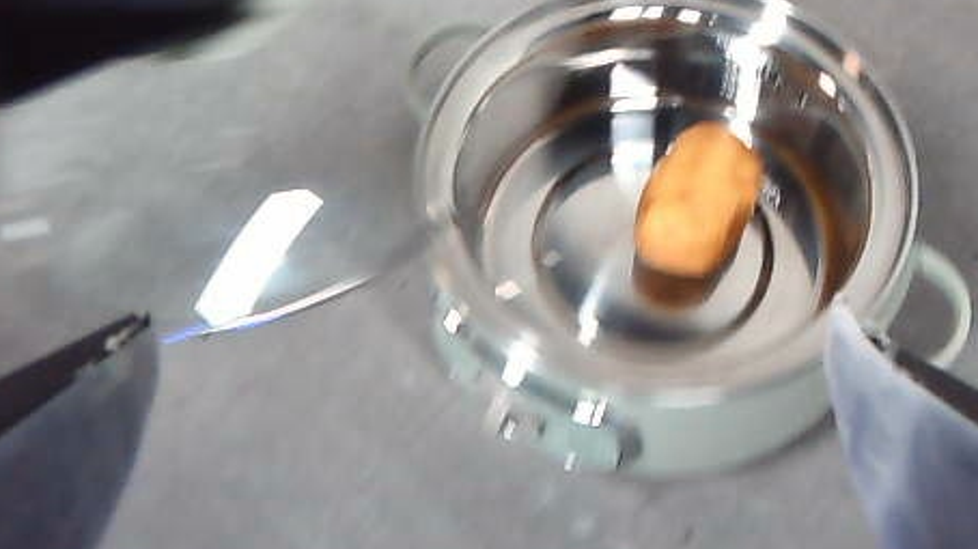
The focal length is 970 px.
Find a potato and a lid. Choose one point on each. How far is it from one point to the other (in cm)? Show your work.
Potato: pixel (694, 203), depth ~ 49.2 cm
Lid: pixel (304, 50), depth ~ 69.6 cm
Gap across the image ~ 26.1 cm
Depth gap = 69.6 - 49.2 = 20.4 cm
Distance = sqrt(gap across the image**2 + depth gap**2) = sqrt(26.1**2 + 20.4**2) = 33.1 cm
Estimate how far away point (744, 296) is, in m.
0.526
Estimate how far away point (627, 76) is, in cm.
56.3
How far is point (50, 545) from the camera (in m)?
0.102
